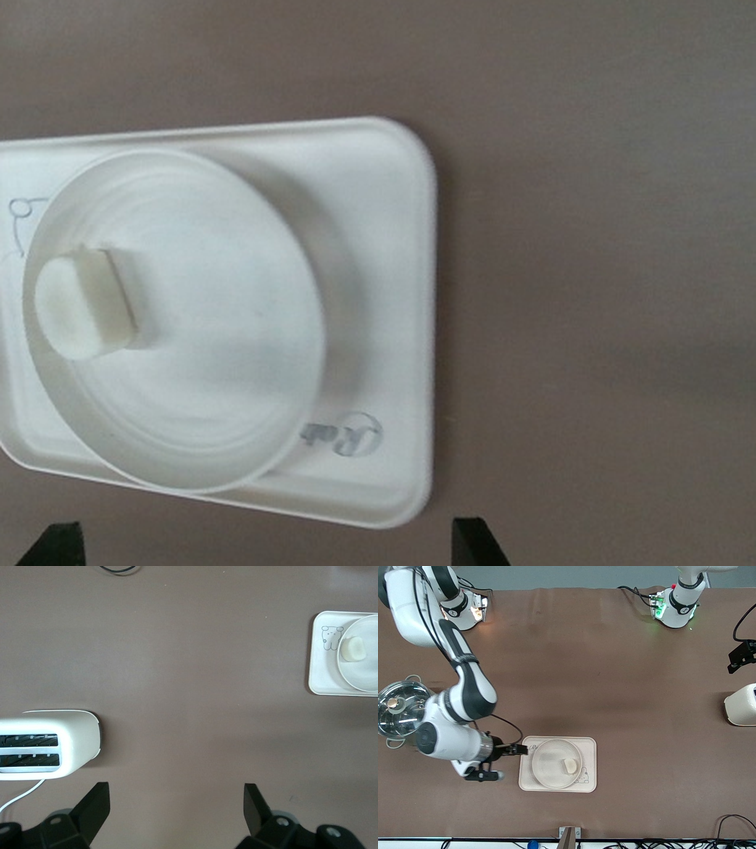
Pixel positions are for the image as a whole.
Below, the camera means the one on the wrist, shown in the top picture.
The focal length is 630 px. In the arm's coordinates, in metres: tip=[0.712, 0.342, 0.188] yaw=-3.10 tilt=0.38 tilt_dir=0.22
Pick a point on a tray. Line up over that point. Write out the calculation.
Tray: pixel (395, 318)
Going straight down, the gripper lands at: (412, 358)
Gap right in the image ≈ -0.010 m
Gap up in the image ≈ 0.020 m
Image right, in the arm's axes = (cos(yaw), sin(yaw)) = (cos(-3.10), sin(-3.10)) = (-0.999, -0.042)
Image up, in the arm's axes = (-sin(yaw), cos(yaw)) = (0.042, -0.999)
Move = gap right · image right + gap up · image up = -0.010 · (-0.999, -0.042) + 0.020 · (0.042, -0.999) = (0.011, -0.020) m
Target = tip + move = (0.712, 0.342) + (0.011, -0.020) = (0.723, 0.322) m
Distance to move = √(0.011² + (-0.020)²) = 0.023 m
Lined up already (within 0.02 m)? 0.023 ≥ 0.02, so no
